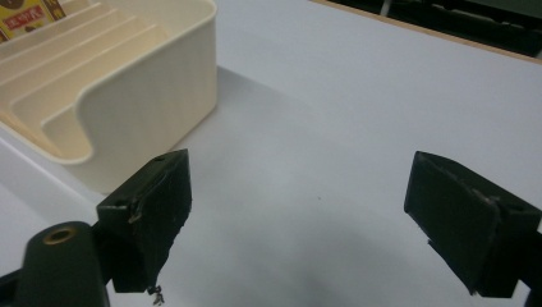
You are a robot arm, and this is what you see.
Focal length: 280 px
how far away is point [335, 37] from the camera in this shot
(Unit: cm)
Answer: 34.9 centimeters.
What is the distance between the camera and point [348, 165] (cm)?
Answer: 22.6 centimeters.
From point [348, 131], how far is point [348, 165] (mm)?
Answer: 38 millimeters.
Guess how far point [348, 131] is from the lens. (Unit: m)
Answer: 0.249 meters.
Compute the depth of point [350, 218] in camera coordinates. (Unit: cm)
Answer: 19.7 centimeters.
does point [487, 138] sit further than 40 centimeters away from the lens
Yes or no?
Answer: No.
